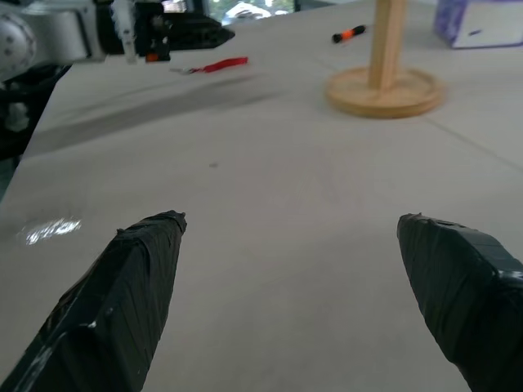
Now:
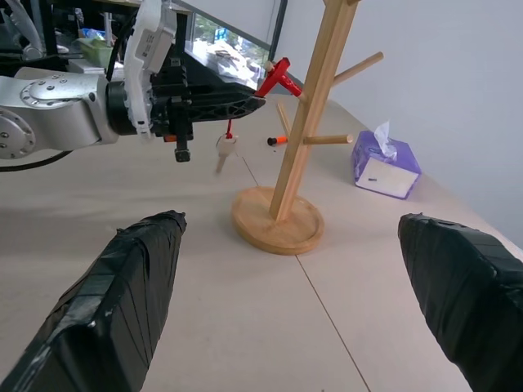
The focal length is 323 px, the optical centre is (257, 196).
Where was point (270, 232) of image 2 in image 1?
[380, 99]
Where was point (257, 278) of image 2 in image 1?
[385, 143]
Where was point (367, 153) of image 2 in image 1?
[462, 2]
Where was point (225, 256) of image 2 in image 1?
[339, 132]
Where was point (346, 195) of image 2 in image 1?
[446, 59]
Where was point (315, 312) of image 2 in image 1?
[473, 155]
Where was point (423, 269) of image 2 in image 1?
on the gripper
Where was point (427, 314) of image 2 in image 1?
on the gripper
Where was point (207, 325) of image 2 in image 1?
[350, 189]
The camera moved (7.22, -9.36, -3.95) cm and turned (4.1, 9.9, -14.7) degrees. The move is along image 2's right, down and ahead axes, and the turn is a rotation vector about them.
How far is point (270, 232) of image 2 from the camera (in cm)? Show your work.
In image 1: (380, 99)
Lens distortion: small
Without the rotation = (380, 99) rotated by (-4.1, -9.9, 14.7) degrees = (335, 153)
Disparity in y = 153 - 232 = -79 px
Pixels from centre = 153 - 196 = -43 px
Depth = (focal length * move down - pixels from centre * move ahead) / disparity = (323 * (-9.36) - (-43) * (-3.95)) / (-79) = (-3023.28 - 169.85) / (-79) = -3193.13 / (-79) = 40.4 cm
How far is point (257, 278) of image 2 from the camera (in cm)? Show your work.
In image 1: (385, 143)
Lens distortion: small
Without the rotation = (385, 143) rotated by (-4.1, -9.9, 14.7) degrees = (330, 194)
Disparity in y = 194 - 278 = -84 px
Pixels from centre = 194 - 196 = -2 px
Depth = (focal length * move down - pixels from centre * move ahead) / disparity = (323 * (-9.36) - (-2) * (-3.95)) / (-84) = (-3023.28 - 7.9) / (-84) = -3031.18 / (-84) = 36.1 cm
